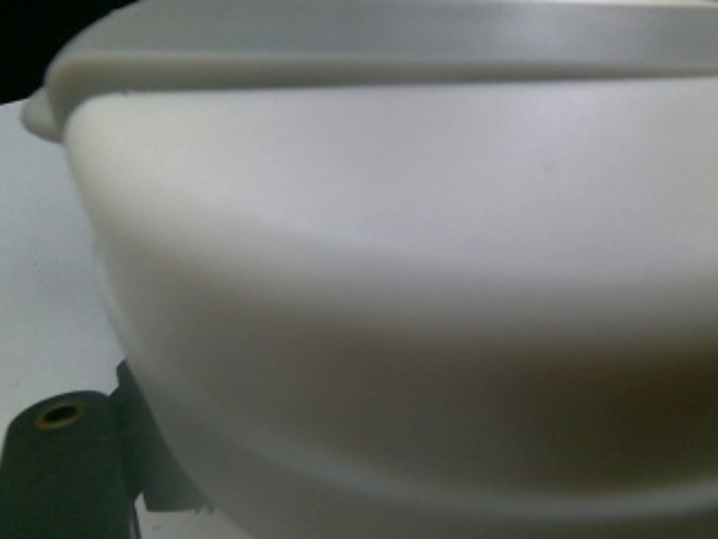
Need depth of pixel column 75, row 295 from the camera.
200mm
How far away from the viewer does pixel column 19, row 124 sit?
330mm
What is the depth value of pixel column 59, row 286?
203mm
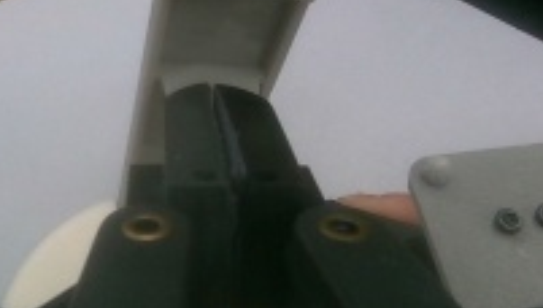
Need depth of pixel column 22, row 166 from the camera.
275mm
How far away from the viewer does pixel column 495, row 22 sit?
475mm
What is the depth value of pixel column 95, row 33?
349mm
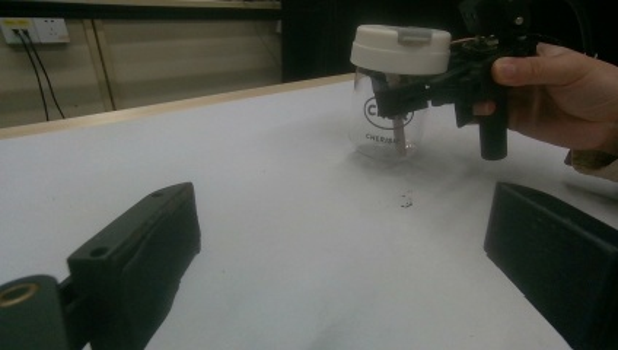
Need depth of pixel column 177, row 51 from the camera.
1472mm
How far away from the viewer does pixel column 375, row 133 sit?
281mm
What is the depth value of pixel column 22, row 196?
231mm
